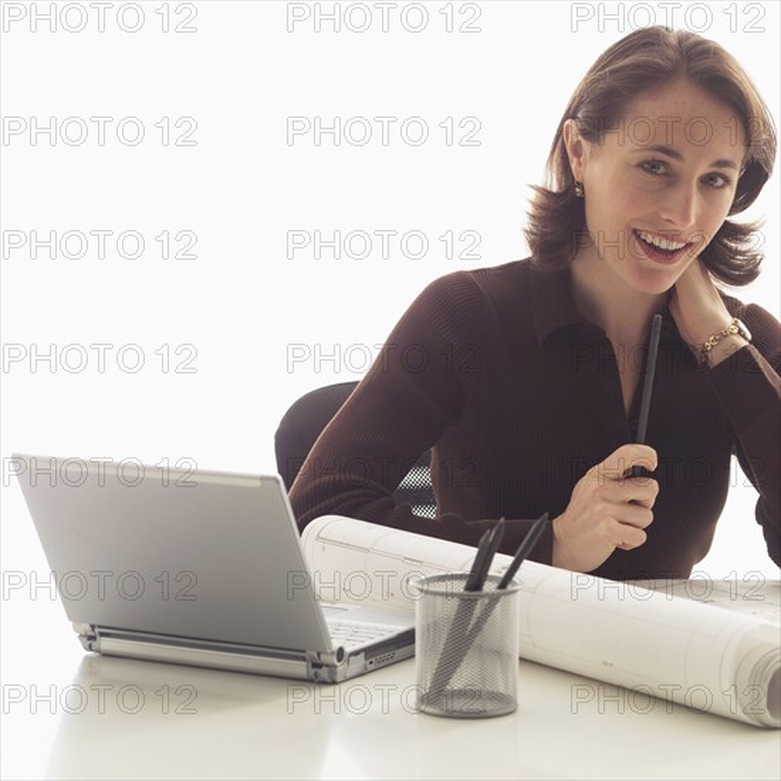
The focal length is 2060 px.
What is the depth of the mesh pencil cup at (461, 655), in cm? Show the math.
Edges: (464, 573), (464, 719)
Actual span parallel to the image plane: about 11.5 cm
Apparent span = 719 - 573 = 146 px
Distance from the camera = focal length * actual span / apparent span = 2060 * 11.5 / 146 = 162.3 cm
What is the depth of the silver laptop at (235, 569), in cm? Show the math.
Edges: (52, 582), (413, 622)
Actual span parallel to the image plane: about 30.5 cm
Apparent span = sqrt((413 - 52)^2 + (622 - 582)^2) = 363 px
Distance from the camera = focal length * actual span / apparent span = 2060 * 30.5 / 363 = 173.1 cm
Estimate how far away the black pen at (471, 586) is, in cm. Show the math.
Edges: (499, 520), (439, 692)
Actual span parallel to the image plane: about 14.4 cm
Apparent span = sqrt((499 - 439)^2 + (692 - 520)^2) = 182 px
Distance from the camera = focal length * actual span / apparent span = 2060 * 14.4 / 182 = 163.0 cm
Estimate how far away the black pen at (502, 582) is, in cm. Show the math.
Edges: (546, 514), (465, 648)
Actual span parallel to the image plane: about 12.4 cm
Apparent span = sqrt((546 - 465)^2 + (648 - 514)^2) = 157 px
Distance from the camera = focal length * actual span / apparent span = 2060 * 12.4 / 157 = 162.7 cm
